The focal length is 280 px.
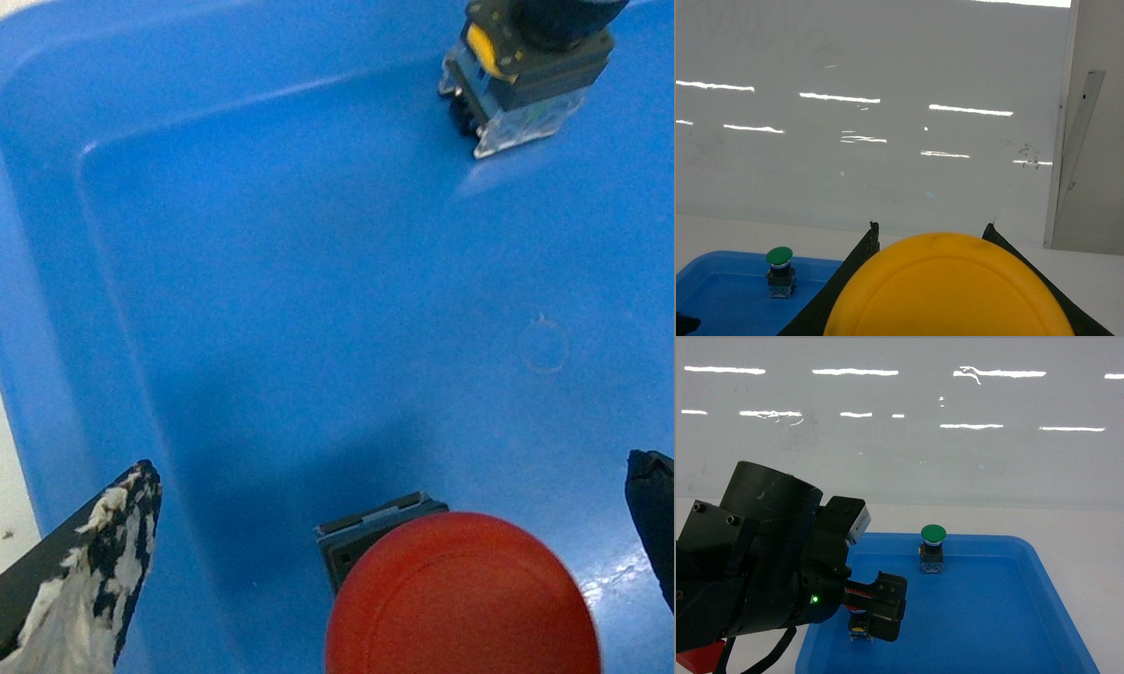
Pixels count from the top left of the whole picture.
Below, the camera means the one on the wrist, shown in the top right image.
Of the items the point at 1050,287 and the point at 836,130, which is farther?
the point at 836,130

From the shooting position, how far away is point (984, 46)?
627mm

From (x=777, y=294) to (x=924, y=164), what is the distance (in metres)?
0.38

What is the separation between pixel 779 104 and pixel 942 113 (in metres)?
0.36

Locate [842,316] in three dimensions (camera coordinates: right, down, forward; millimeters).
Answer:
(-14, 32, 65)

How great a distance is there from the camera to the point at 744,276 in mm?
471

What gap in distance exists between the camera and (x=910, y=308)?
0.06 meters

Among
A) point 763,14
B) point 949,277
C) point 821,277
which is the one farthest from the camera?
point 763,14

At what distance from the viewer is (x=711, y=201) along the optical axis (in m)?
0.65

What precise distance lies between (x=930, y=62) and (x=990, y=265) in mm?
617

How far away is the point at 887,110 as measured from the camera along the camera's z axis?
2.077 ft

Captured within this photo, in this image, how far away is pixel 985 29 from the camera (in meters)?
0.62

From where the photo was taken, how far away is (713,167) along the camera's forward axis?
2.114 feet

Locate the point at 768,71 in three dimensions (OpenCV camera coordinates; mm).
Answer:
(-305, -232, 630)

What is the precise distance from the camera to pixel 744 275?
472 millimetres

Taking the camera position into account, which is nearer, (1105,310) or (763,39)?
(1105,310)

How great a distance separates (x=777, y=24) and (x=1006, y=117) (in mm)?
551
